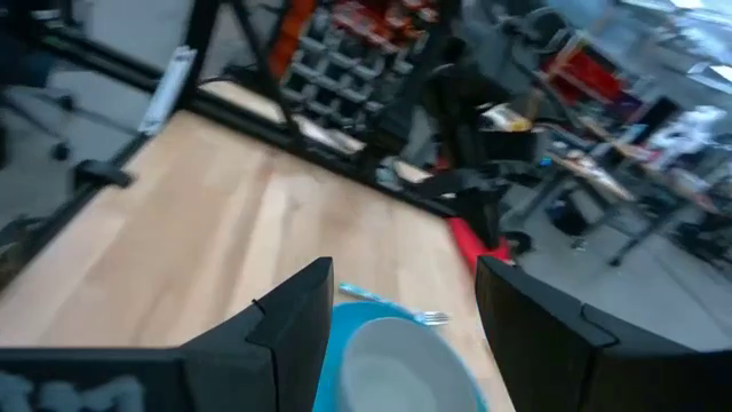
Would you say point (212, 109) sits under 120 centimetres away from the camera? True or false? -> True
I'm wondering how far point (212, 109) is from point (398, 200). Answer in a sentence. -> A string stretched from point (398, 200) to point (212, 109) would measure 39.5 centimetres.
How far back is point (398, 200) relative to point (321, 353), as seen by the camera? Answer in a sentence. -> Subtracting the depth of point (321, 353) from that of point (398, 200) gives 68.1 centimetres.
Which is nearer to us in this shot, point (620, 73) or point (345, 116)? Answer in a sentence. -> In the comparison between point (620, 73) and point (345, 116), the closer to the camera is point (345, 116).
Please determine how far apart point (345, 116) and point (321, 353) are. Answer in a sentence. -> Point (321, 353) lies at a distance from point (345, 116) of about 230.8 centimetres.
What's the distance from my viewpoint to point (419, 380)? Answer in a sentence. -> The distance between the lens and point (419, 380) is 43.8 centimetres.
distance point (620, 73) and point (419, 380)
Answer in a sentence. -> distance from point (620, 73) to point (419, 380) is roughly 531.7 centimetres
